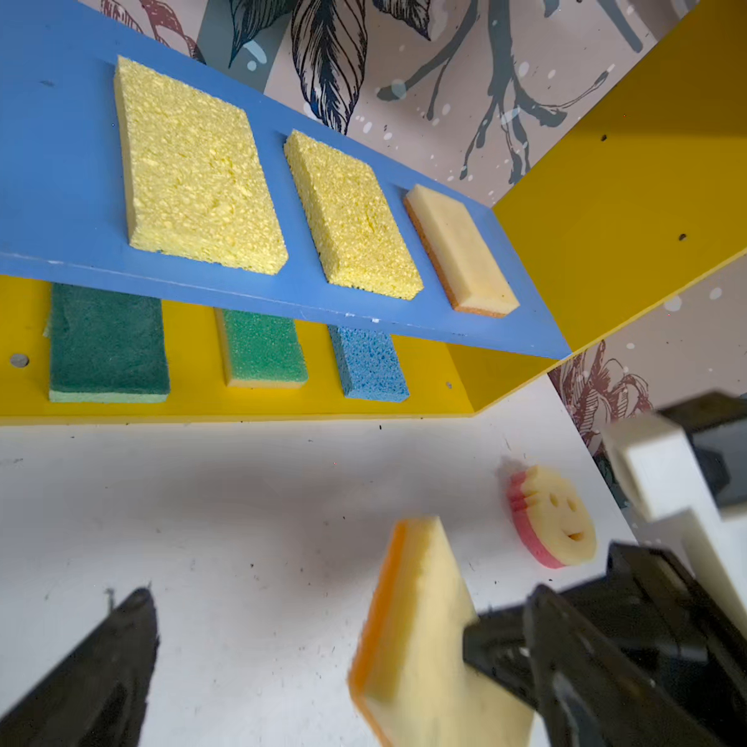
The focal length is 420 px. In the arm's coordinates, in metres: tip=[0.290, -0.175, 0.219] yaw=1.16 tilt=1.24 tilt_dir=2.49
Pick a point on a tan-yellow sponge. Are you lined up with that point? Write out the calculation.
Tan-yellow sponge: at (198, 198)
Spot straight below the gripper: (127, 683)
Error right in the picture: about -0.055 m (as if seen from straight overhead; perspective puts the point's pixel right of the landing spot)
Error up in the picture: about 0.171 m
Picture right, in the arm's axes = (cos(yaw), sin(yaw)) = (cos(1.16), sin(1.16)) = (0.399, 0.917)
Picture up, in the arm's axes = (-sin(yaw), cos(yaw)) = (-0.917, 0.399)
Move = error right * picture right + error up * picture up = -0.055 * (0.399, 0.917) + 0.171 * (-0.917, 0.399) = (-0.179, 0.018) m
New position = tip + move = (0.290, -0.175) + (-0.179, 0.018) = (0.111, -0.157) m
Distance to move = sqrt((-0.179)^2 + 0.018^2) = 0.180 m
Lined up (within 0.02 m)? 0.180 >= 0.02, so no
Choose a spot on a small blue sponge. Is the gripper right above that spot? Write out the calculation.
Small blue sponge: at (368, 364)
Spot straight below the gripper: (127, 683)
Error right in the picture: about 0.150 m
Error up in the picture: about 0.253 m
Picture right, in the arm's axes = (cos(yaw), sin(yaw)) = (cos(1.16), sin(1.16)) = (0.399, 0.917)
Picture up, in the arm's axes = (-sin(yaw), cos(yaw)) = (-0.917, 0.399)
Move = error right * picture right + error up * picture up = 0.150 * (0.399, 0.917) + 0.253 * (-0.917, 0.399) = (-0.172, 0.238) m
New position = tip + move = (0.290, -0.175) + (-0.172, 0.238) = (0.118, 0.063) m
Distance to move = sqrt((-0.172)^2 + 0.238^2) = 0.294 m
Lined up (within 0.02 m)? 0.294 >= 0.02, so no
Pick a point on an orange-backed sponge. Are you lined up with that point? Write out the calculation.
Orange-backed sponge: at (422, 698)
Spot straight below the gripper: (127, 683)
Error right in the picture: about 0.074 m
Error up in the picture: about -0.012 m
Picture right, in the arm's axes = (cos(yaw), sin(yaw)) = (cos(1.16), sin(1.16)) = (0.399, 0.917)
Picture up, in the arm's axes = (-sin(yaw), cos(yaw)) = (-0.917, 0.399)
Move = error right * picture right + error up * picture up = 0.074 * (0.399, 0.917) + (-0.012) * (-0.917, 0.399) = (0.041, 0.063) m
New position = tip + move = (0.290, -0.175) + (0.041, 0.063) = (0.331, -0.112) m
Distance to move = sqrt(0.041^2 + 0.063^2) = 0.075 m
Lined up (within 0.02 m)? 0.075 >= 0.02, so no
